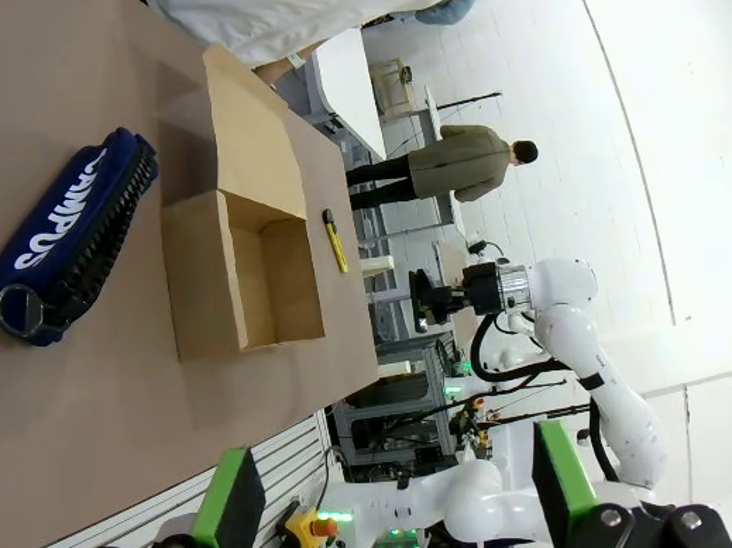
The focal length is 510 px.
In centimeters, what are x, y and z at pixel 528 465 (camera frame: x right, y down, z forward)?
(86.4, 102.1, 250.5)

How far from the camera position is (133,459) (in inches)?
17.39

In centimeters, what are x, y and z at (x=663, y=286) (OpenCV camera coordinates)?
(237.8, 7.9, 362.0)

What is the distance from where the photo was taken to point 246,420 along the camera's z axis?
2.127 ft

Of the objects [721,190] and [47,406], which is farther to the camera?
[721,190]

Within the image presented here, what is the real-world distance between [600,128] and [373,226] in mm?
2060

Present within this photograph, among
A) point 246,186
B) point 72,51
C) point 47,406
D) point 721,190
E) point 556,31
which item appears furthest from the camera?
point 556,31

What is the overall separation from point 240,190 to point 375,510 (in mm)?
719

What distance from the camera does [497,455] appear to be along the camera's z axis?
264.2cm

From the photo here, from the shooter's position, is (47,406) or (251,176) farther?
(251,176)

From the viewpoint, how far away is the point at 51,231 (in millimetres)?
363

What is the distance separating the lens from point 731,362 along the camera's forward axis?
11.075ft

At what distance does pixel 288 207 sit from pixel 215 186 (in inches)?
4.28

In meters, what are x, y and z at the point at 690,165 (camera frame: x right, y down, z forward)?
(2.625, -0.921, 3.522)

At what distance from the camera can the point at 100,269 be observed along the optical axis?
1.151 ft

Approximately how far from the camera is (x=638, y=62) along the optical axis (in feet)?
11.955

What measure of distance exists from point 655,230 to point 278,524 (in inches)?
150.06

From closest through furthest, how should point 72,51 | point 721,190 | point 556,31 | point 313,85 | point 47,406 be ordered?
point 47,406
point 72,51
point 313,85
point 721,190
point 556,31

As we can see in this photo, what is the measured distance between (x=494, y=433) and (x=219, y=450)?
2494 millimetres

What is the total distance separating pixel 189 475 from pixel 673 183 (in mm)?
4187

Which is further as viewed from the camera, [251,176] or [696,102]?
[696,102]

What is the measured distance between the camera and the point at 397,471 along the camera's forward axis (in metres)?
2.758

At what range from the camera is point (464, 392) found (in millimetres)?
2635
